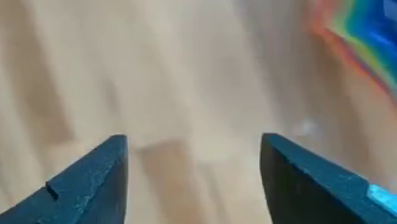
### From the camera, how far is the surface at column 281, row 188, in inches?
Around 3.8 in.

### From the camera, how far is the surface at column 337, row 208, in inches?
Around 2.9 in.

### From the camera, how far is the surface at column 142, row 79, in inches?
Around 10.8 in.

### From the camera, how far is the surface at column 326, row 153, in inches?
Around 10.1 in.

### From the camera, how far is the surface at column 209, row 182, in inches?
Around 11.0 in.

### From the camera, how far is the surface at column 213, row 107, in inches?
Around 10.6 in.

